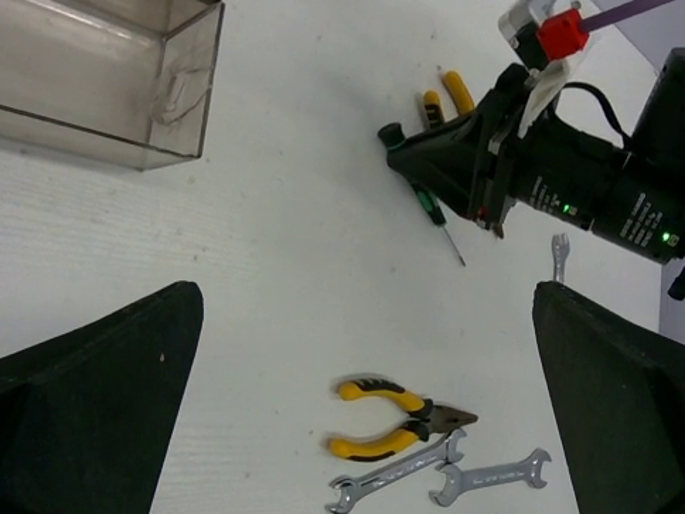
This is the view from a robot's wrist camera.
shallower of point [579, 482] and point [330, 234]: point [579, 482]
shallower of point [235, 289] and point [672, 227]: point [672, 227]
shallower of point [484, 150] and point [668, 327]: point [484, 150]
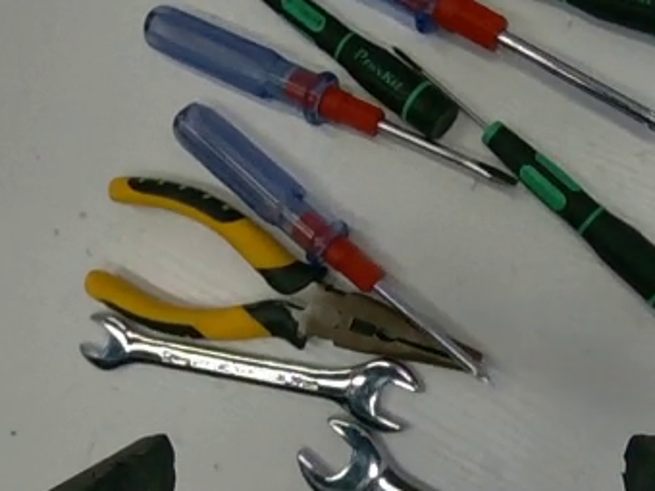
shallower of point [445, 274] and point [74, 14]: point [445, 274]
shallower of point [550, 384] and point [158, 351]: point [550, 384]
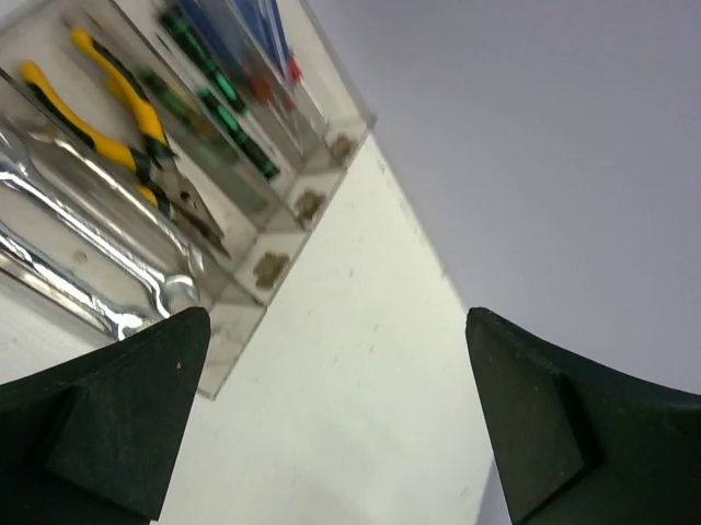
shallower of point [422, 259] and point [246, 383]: point [246, 383]
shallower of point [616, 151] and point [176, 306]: point [176, 306]
